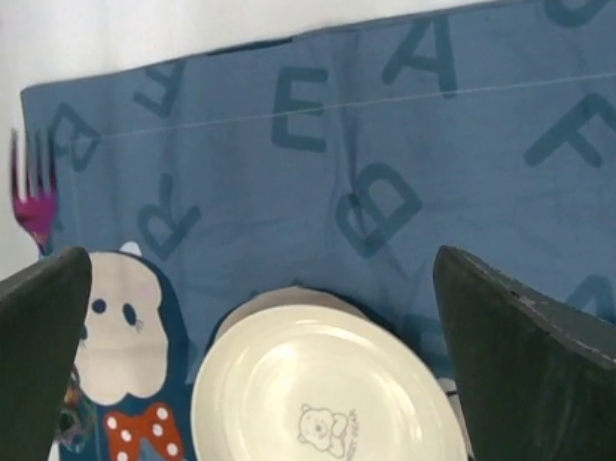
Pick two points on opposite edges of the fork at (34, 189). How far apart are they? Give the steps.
True span: about 9.5 cm
Endpoints: (34, 137), (34, 241)
Span in the image = 241 - 137 = 104 px
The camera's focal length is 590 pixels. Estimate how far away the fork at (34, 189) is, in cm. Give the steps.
Distance from the camera = focal length * true span / span in the image = 590 * 9.5 / 104 = 53.9 cm
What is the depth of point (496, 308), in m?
0.11
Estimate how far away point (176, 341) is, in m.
0.47
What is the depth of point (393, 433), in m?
0.39
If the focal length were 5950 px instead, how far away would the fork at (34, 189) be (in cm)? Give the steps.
Distance from the camera = focal length * true span / span in the image = 5950 * 9.5 / 104 = 543.5 cm
